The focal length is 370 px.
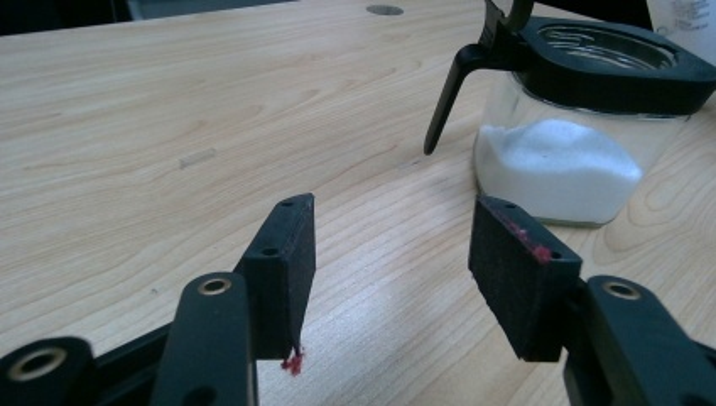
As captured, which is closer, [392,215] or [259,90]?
[392,215]

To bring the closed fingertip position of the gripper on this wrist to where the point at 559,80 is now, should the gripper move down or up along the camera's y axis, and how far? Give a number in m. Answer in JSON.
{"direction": "up", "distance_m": 0.055}

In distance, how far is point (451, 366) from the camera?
0.134 metres

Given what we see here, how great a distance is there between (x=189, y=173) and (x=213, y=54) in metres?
0.177

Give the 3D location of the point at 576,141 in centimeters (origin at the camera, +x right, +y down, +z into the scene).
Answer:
(9.7, -2.8, 16.2)

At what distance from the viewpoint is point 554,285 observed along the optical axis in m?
0.069

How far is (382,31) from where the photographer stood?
16.20 inches

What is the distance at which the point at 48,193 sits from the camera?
0.186m

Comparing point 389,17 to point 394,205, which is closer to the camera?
point 394,205

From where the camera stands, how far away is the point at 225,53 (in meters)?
0.336

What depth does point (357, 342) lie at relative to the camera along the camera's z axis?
13.8cm

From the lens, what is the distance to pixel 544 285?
6.9cm

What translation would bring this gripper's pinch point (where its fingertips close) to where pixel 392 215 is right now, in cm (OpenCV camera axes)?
(0.8, -0.1, 7.7)

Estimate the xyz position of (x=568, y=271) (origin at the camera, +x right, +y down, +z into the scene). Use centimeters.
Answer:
(3.9, 1.3, 6.8)

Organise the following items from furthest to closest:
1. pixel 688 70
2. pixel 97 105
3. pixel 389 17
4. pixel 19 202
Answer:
pixel 389 17
pixel 97 105
pixel 19 202
pixel 688 70

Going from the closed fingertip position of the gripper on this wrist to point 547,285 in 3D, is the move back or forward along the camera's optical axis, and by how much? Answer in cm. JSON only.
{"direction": "back", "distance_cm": 4.5}

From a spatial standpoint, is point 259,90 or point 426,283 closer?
point 426,283

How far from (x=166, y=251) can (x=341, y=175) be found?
9.9cm

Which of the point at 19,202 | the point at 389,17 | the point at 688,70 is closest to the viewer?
the point at 688,70

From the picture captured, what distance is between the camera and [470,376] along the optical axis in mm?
131

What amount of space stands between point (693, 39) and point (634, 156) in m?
0.188

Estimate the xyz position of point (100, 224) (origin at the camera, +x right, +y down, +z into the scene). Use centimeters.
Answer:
(-12.3, 1.0, 17.3)

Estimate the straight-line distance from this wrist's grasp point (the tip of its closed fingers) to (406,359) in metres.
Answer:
0.055

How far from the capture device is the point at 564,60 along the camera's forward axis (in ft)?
0.466

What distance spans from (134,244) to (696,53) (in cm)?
38.8

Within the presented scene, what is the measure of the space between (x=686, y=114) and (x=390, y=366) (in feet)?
0.499

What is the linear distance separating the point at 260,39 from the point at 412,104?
18.3 cm
